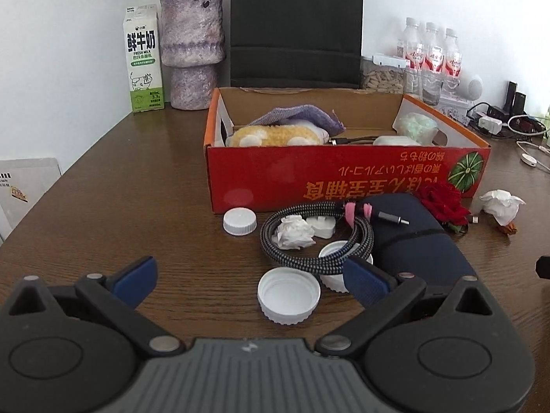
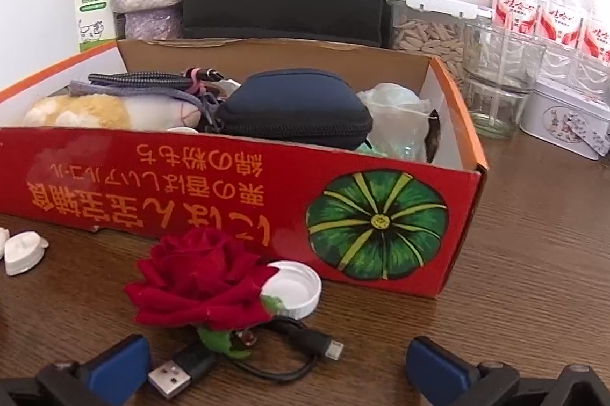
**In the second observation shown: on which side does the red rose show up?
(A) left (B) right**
A

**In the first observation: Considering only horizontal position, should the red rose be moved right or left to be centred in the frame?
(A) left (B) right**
A

